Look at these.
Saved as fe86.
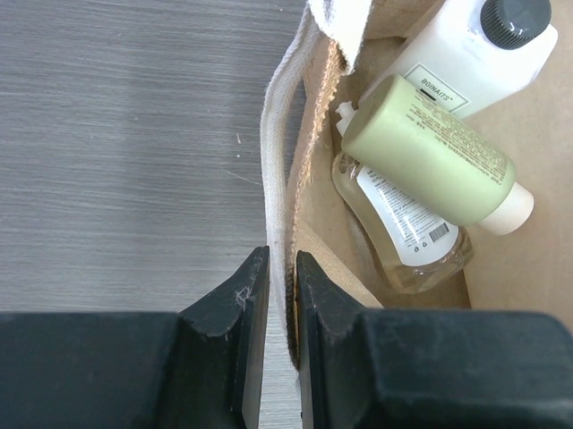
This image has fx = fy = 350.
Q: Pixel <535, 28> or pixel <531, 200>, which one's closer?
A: pixel <535, 28>
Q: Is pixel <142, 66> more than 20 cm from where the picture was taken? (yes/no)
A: yes
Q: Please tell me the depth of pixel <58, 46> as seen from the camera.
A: 33.4 cm
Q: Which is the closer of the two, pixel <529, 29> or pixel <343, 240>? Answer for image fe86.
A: pixel <529, 29>
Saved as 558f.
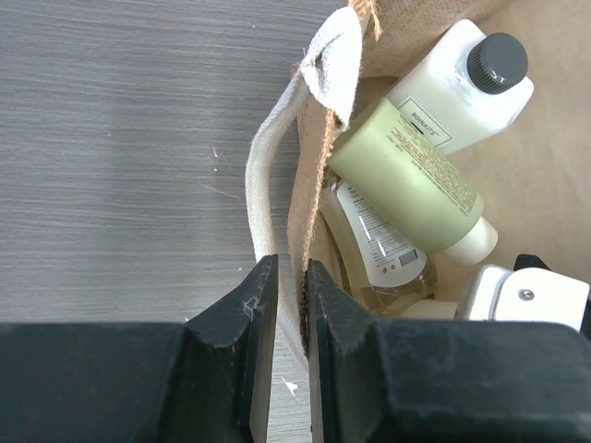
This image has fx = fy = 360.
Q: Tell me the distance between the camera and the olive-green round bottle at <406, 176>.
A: 27.2 cm
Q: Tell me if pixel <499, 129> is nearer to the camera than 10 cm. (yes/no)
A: no
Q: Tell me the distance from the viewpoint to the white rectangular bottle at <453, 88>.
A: 24.0 cm
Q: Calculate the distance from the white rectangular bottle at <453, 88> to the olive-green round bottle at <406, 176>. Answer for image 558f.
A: 6.7 cm
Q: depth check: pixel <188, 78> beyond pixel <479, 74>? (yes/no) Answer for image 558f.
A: yes
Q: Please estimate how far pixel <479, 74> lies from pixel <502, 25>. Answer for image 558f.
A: 8.5 cm
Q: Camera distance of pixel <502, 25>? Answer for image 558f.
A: 27.3 cm
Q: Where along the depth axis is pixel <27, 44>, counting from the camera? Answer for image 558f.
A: 33.8 cm
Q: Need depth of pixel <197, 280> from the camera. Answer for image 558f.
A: 35.0 cm
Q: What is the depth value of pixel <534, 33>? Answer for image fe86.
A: 19.7 cm
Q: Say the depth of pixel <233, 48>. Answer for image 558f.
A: 37.5 cm
